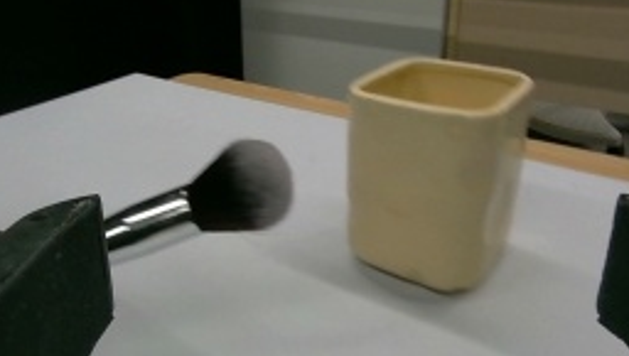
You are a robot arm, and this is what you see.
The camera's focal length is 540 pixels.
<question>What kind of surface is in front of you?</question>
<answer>A table with a white covering</answer>
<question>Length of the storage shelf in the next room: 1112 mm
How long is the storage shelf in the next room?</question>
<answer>1112 mm</answer>
<question>So which is further, pixel (406, 8) or pixel (229, 195)?</question>
<answer>pixel (406, 8)</answer>
<question>Which has the larger distance to the camera, pixel (11, 160) or pixel (409, 185)?</question>
<answer>pixel (11, 160)</answer>
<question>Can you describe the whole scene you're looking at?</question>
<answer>A pale yellow, square-sided cup stands upright on a white surface, with a dark, fluffy makeup brush to its left. Parts of my dark gripper show at the left and right edges. The background is blurry, with a black area on the left and grey and brown areas further right.</answer>
<question>Estimate depth: the cup at (438, 170).</question>
<answer>approximately 10.3 inches</answer>
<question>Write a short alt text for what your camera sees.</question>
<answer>A makeup brush and a cream-coloured square cup sit between the dark jaws of a robot gripper.</answer>
